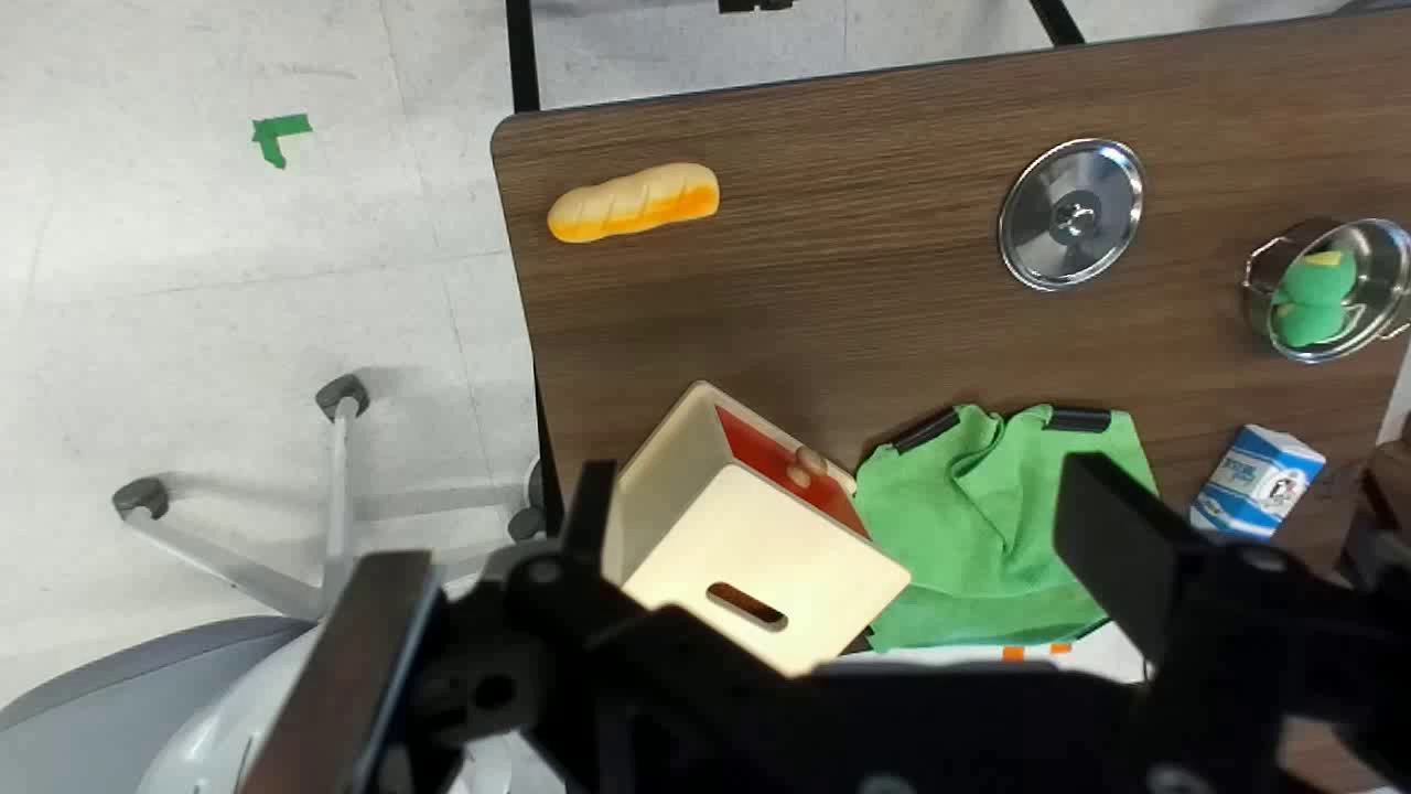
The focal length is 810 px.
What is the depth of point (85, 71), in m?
1.109
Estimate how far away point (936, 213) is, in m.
0.507
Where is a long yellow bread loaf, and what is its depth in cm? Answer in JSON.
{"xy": [668, 194], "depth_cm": 48.3}
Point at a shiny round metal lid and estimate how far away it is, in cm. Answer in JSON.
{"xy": [1070, 216], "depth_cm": 52.6}
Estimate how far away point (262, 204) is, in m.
1.219
